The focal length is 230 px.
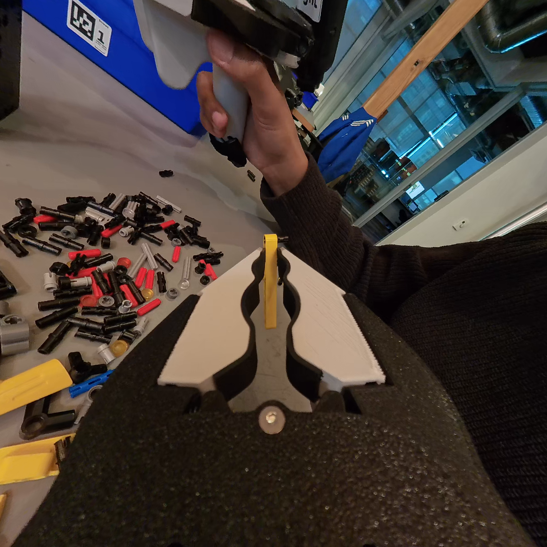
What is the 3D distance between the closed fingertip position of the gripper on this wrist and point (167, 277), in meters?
0.086

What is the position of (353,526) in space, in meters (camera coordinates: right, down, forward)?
(0.013, 0.042, 0.038)

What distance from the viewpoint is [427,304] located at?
284mm

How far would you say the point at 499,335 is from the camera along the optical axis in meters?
0.212

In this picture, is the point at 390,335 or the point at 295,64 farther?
the point at 295,64

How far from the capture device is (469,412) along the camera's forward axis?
0.190 metres

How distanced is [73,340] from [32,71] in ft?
0.852

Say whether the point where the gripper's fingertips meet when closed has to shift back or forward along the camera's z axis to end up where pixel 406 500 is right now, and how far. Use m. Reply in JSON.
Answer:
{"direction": "back", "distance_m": 0.112}

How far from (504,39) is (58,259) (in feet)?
14.281

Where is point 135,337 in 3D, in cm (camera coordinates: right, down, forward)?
(-7.9, 3.7, 13.2)

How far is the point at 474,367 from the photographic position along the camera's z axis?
207 mm

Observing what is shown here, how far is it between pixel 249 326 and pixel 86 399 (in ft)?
0.294

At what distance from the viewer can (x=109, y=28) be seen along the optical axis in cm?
25.5

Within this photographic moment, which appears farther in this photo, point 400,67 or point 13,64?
point 400,67

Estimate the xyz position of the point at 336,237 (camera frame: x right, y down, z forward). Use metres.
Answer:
(0.090, -0.052, 0.330)

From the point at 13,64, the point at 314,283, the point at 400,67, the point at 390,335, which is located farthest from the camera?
the point at 400,67

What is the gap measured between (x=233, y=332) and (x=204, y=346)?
1.0 centimetres

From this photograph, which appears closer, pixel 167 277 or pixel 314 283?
pixel 314 283

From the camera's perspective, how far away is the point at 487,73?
2979mm

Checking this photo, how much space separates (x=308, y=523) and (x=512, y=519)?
3.8cm

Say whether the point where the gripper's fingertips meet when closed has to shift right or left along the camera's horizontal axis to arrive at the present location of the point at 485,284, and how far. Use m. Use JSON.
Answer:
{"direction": "right", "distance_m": 0.230}

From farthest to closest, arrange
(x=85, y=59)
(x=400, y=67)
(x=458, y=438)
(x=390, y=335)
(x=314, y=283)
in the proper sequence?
(x=400, y=67) > (x=85, y=59) > (x=314, y=283) > (x=390, y=335) > (x=458, y=438)

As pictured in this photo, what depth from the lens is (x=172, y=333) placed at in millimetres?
78

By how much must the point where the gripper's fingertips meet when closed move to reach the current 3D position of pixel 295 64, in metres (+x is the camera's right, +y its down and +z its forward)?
(0.017, -0.152, 0.030)

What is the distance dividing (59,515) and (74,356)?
90mm

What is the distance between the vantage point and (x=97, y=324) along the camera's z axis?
12.3 centimetres

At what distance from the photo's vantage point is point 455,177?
4.099m
